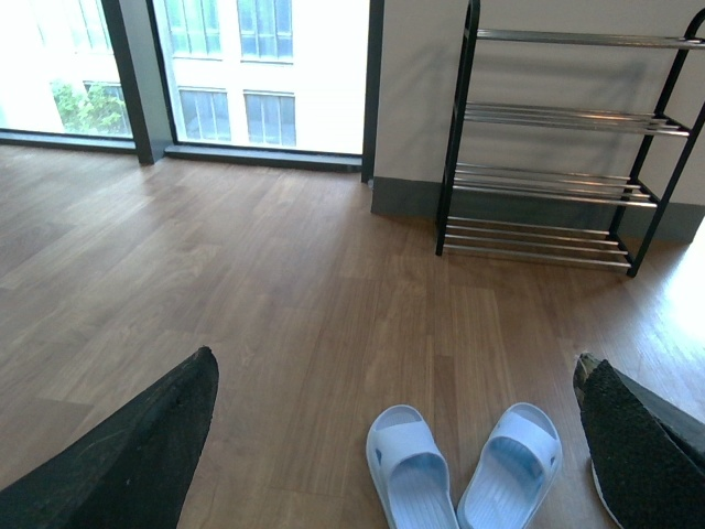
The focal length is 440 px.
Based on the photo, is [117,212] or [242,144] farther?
[242,144]

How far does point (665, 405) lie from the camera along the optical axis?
0.262ft

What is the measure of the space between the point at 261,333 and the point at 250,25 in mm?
1341

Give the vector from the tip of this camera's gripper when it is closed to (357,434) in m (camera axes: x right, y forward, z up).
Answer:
(0.000, 0.585, -0.236)

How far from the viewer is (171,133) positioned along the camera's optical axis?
5.955 ft

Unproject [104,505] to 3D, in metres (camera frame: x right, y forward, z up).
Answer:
(-0.036, 0.063, -0.034)

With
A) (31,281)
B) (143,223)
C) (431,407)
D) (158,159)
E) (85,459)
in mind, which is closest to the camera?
(85,459)

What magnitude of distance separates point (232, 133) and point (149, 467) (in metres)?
1.995

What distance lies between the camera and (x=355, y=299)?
3.199ft

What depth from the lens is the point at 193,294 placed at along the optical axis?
987 millimetres

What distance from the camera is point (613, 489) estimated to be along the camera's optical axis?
0.087 m

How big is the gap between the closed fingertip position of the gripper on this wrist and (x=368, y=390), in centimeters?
68.3

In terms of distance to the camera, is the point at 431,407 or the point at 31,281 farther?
the point at 31,281

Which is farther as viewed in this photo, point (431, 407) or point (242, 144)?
point (242, 144)

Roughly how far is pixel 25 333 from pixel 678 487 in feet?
3.523

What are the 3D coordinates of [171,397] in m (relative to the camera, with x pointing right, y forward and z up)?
(-0.033, 0.080, -0.023)

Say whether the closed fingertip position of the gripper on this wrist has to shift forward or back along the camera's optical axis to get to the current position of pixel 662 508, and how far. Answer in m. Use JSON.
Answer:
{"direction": "back", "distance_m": 0.028}

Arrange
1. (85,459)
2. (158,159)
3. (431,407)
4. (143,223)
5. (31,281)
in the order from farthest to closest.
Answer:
(158,159), (143,223), (31,281), (431,407), (85,459)

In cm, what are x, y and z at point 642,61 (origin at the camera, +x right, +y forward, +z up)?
(68.6, 102.7, 49.2)

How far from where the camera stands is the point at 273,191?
148.8 cm

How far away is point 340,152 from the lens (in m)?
1.841

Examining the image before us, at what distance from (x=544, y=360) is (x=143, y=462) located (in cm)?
85.4

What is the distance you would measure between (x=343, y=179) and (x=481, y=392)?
102.9 centimetres

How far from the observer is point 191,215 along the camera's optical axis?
1327mm

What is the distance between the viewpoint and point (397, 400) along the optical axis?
74.1cm

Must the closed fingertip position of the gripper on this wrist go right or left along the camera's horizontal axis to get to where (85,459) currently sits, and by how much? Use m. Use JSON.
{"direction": "left", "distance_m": 0.049}

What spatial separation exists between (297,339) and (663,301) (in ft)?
2.669
